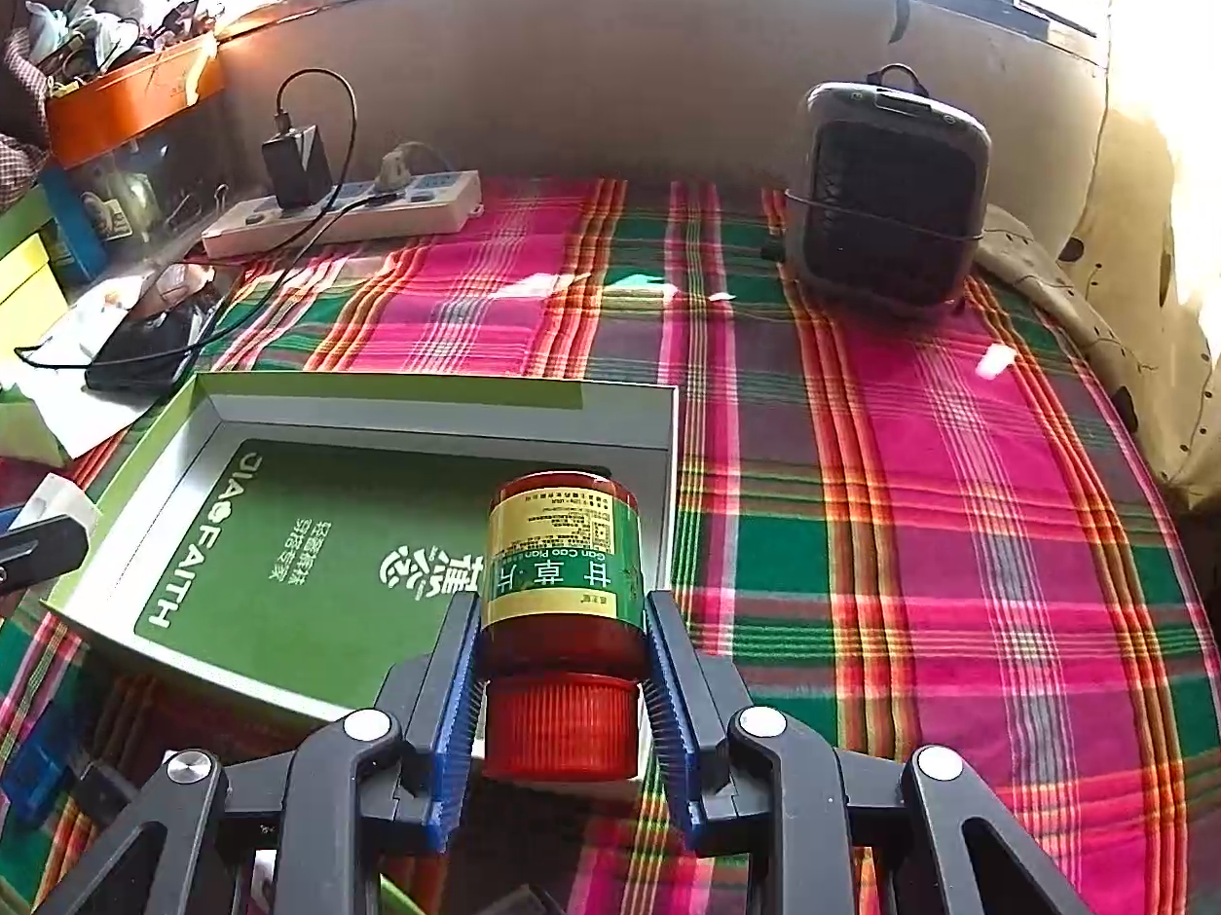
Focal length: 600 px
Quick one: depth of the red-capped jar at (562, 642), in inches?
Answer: 3.7 in.
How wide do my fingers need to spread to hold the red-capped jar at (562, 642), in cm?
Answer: 2.7 cm.
